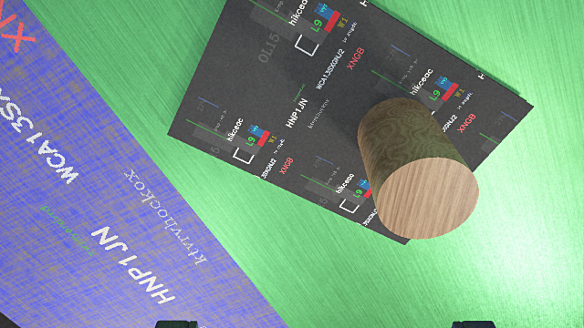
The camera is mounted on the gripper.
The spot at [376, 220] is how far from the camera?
Roughly 27.1 centimeters.

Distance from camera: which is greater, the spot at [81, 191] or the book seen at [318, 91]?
The spot at [81, 191].

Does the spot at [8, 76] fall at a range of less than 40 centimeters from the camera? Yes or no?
Yes.

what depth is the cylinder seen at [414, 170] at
Roughly 17.1 centimeters.

